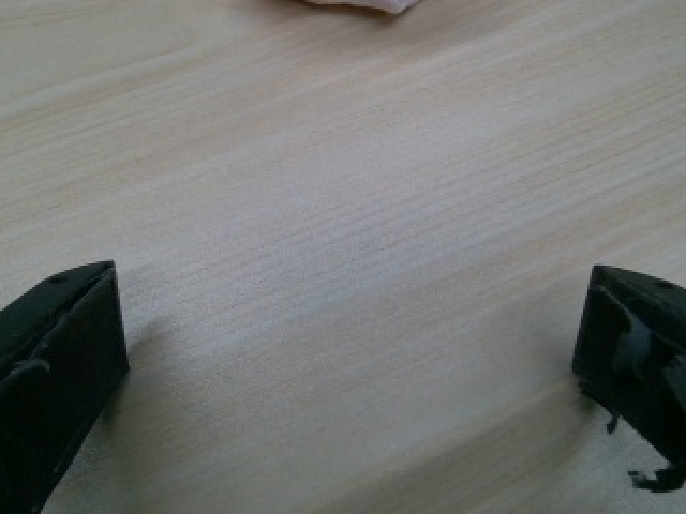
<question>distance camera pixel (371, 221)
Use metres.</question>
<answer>0.114 m, roughly.</answer>
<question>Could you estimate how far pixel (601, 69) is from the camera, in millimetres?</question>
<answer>I'd say 141 mm.</answer>
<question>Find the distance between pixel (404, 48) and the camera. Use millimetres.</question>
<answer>That's 141 mm.</answer>
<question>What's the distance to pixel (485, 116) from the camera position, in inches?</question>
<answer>I'd estimate 5.1 in.</answer>
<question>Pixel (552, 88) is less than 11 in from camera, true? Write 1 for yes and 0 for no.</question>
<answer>1</answer>
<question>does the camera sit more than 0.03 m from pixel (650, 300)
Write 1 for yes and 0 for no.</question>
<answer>1</answer>
